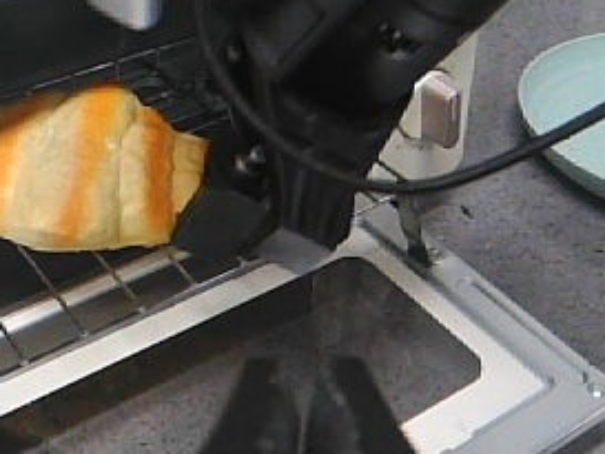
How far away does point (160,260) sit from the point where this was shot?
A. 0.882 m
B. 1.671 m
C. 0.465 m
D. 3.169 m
C
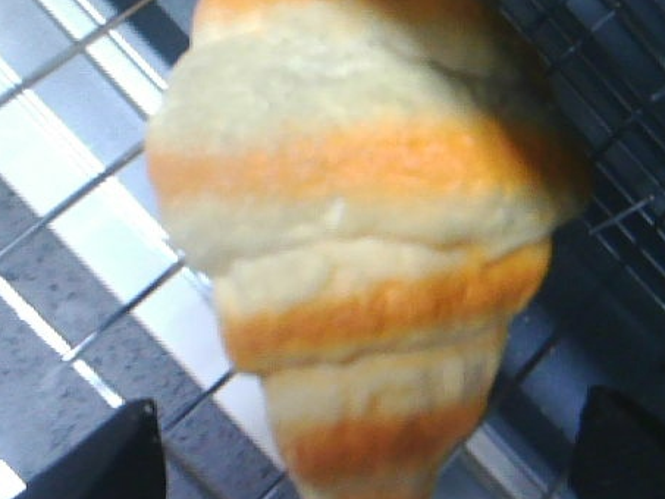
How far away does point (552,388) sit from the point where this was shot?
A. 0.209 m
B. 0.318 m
A
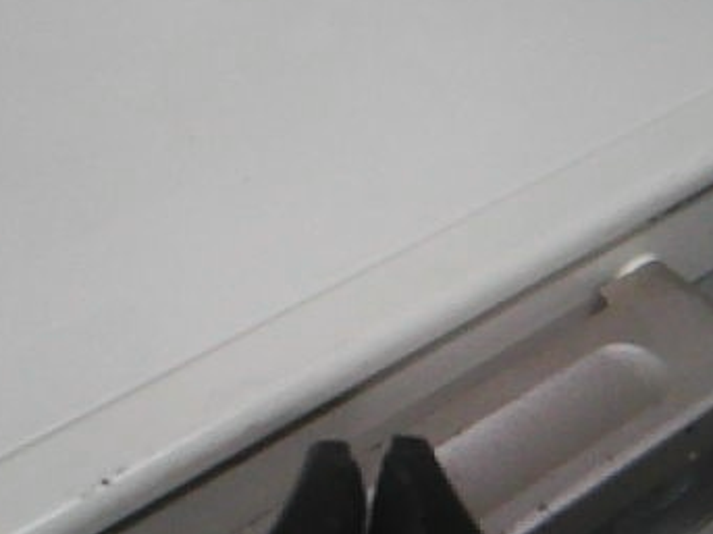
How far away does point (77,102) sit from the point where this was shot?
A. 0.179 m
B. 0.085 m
A
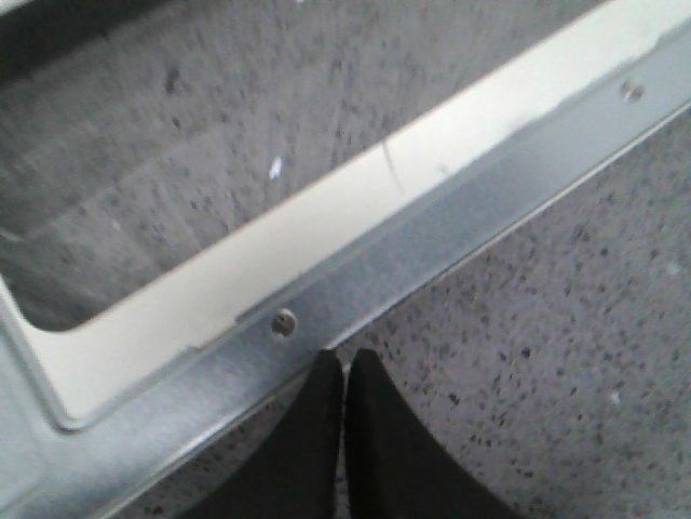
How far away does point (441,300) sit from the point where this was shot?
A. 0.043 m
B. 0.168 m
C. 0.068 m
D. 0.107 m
B
